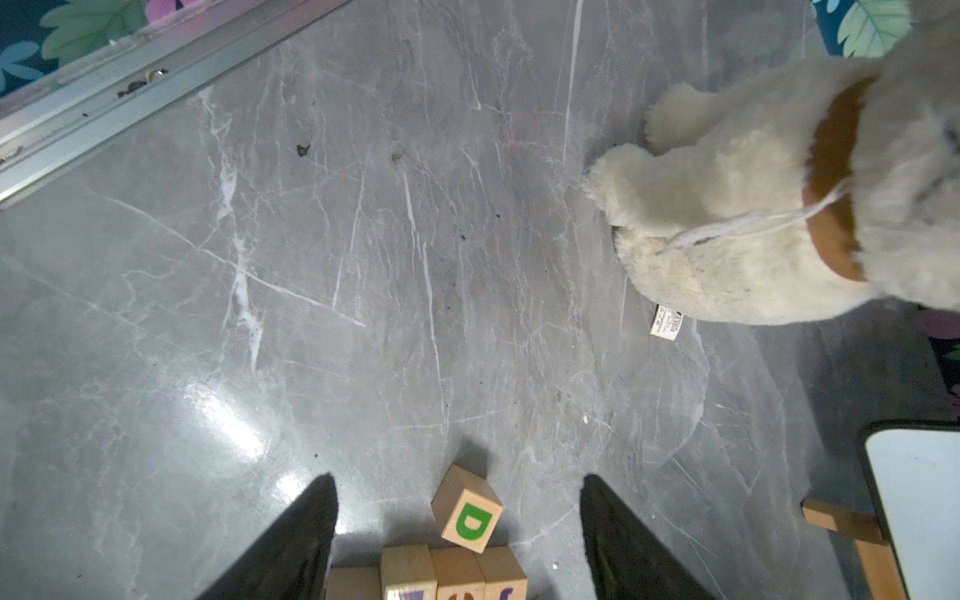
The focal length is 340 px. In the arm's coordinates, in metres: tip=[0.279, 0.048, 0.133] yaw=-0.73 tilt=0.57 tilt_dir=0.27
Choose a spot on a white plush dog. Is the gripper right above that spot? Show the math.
White plush dog: at (761, 155)
Where the gripper would land: (401, 388)
Gap right in the image ≈ 0.147 m
Gap up in the image ≈ 0.113 m
Image right, in the arm's axes = (cos(yaw), sin(yaw)) = (cos(-0.73), sin(-0.73)) = (0.745, -0.667)
Image up, in the arm's axes = (-sin(yaw), cos(yaw)) = (0.667, 0.745)
Move = gap right · image right + gap up · image up = 0.147 · (0.745, -0.667) + 0.113 · (0.667, 0.745) = (0.185, -0.014) m
New position = tip + move = (0.279, 0.048) + (0.185, -0.014) = (0.464, 0.034) m
Length of the move = √(0.185² + (-0.014)²) = 0.186 m
Lined up (within 0.02 m)? 0.186 ≥ 0.02, so no
